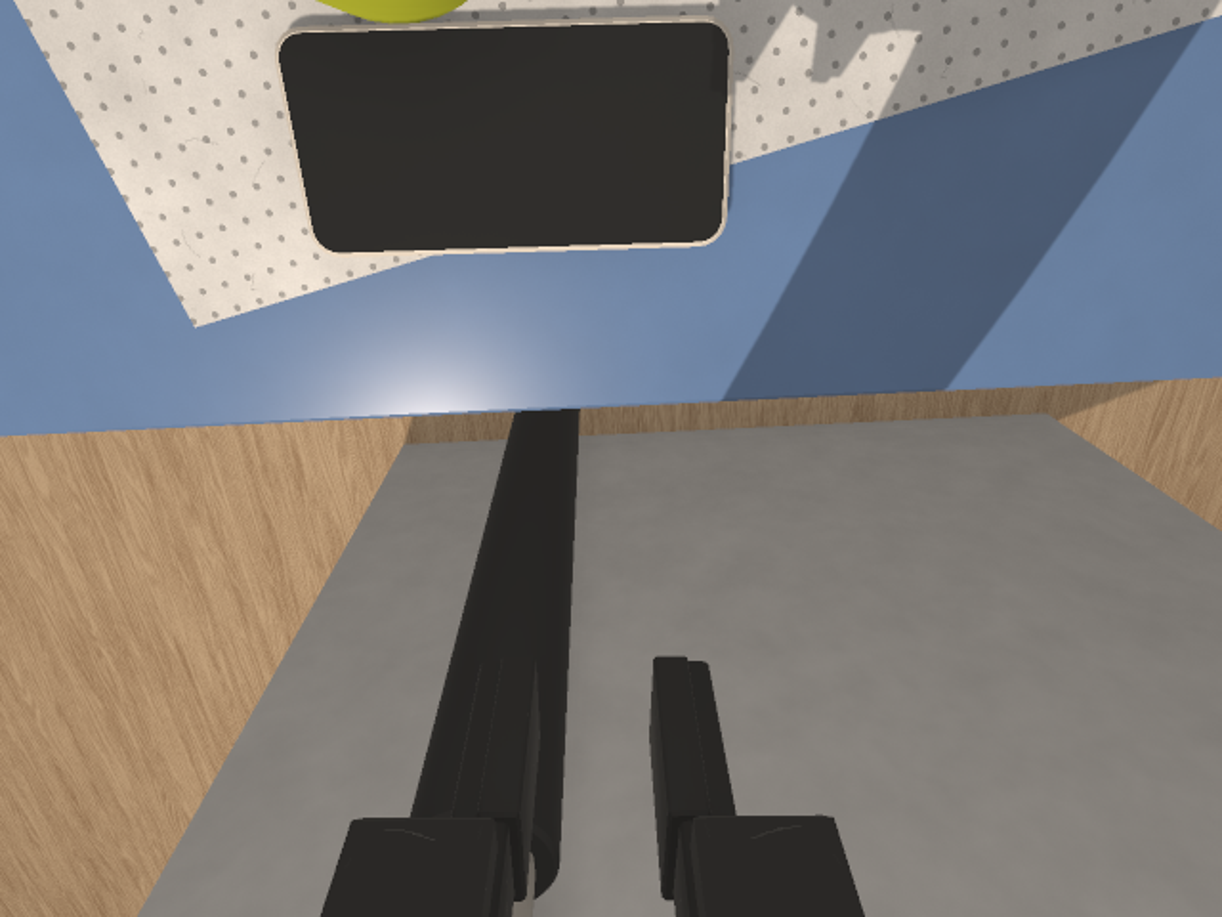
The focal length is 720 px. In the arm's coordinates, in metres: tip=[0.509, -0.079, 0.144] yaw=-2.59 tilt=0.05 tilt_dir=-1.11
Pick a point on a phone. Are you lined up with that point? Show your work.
Phone: at (510, 134)
Going straight down, the gripper lands at: (594, 359)
Gap right in the picture ≈ -0.030 m
Gap up in the picture ≈ 0.085 m
Picture right, in the arm's axes = (cos(yaw), sin(yaw)) = (cos(-2.59), sin(-2.59)) = (-0.852, -0.524)
Picture up, in the arm's axes = (-sin(yaw), cos(yaw)) = (0.524, -0.852)
Move = gap right × picture right + gap up × picture up = -0.030 × (-0.852, -0.524) + 0.085 × (0.524, -0.852) = (0.070, -0.057) m
New position = tip + move = (0.509, -0.079) + (0.070, -0.057) = (0.579, -0.136) m
Distance to move = √(0.070² + (-0.057)²) = 0.090 m
Lined up (within 0.02 m)? 0.090 ≥ 0.02, so no
